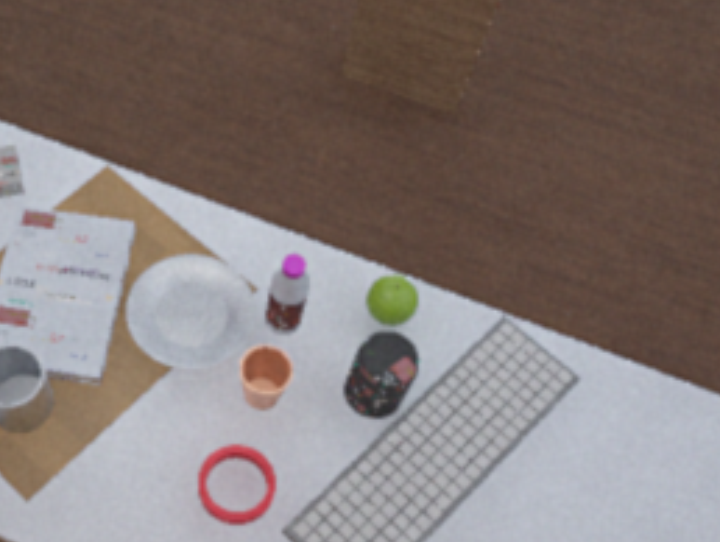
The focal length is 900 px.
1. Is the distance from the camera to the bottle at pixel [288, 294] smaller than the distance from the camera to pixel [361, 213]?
yep
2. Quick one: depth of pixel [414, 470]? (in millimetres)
about 1143mm
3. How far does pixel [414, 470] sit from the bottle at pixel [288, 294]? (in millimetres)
about 271mm
